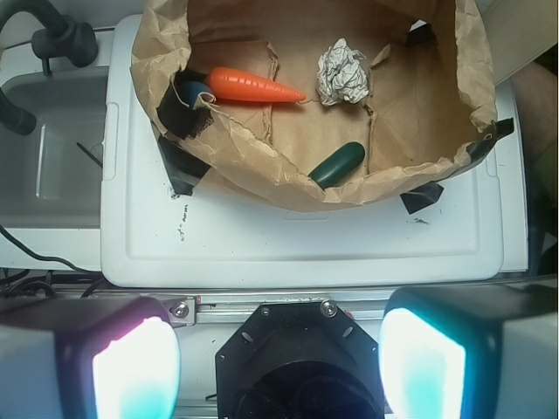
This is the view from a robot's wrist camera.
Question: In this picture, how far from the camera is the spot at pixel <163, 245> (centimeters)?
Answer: 28.4 centimeters

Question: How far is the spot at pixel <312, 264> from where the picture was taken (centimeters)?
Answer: 28.1 centimeters

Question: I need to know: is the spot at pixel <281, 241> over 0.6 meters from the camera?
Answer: no

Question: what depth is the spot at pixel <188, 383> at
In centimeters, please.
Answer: 29.1 centimeters

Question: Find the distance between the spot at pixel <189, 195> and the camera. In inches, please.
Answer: 11.3 inches

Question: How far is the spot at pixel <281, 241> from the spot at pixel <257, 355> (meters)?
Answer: 0.105 meters

